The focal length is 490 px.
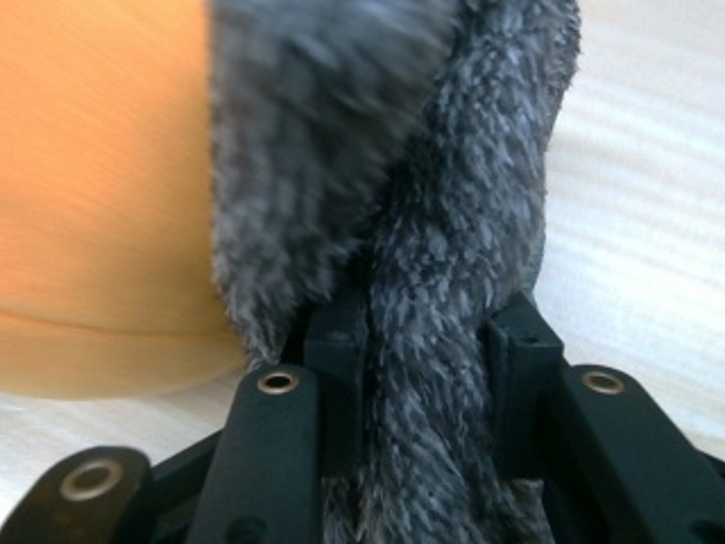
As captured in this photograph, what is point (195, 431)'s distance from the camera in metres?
0.131

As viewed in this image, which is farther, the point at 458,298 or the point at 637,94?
the point at 637,94

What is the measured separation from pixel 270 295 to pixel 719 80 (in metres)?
0.204

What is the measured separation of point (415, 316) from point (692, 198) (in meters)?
0.143

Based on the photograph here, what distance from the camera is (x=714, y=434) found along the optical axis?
137 mm

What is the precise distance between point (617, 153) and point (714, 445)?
3.96 inches

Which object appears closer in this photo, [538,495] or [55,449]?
[538,495]

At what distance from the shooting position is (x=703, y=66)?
0.635 feet

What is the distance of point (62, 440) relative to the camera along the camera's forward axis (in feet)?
0.444

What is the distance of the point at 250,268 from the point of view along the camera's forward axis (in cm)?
8.5

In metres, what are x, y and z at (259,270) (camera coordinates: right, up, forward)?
(-0.018, 0.000, 0.085)

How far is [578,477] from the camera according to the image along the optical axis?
62 mm

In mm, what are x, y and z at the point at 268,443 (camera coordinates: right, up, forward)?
(-11, -20, 58)

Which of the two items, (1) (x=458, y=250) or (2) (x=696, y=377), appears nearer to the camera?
(1) (x=458, y=250)

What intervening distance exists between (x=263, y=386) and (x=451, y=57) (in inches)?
2.36

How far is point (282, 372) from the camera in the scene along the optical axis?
0.072 metres

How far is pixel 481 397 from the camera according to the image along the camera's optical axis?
76mm
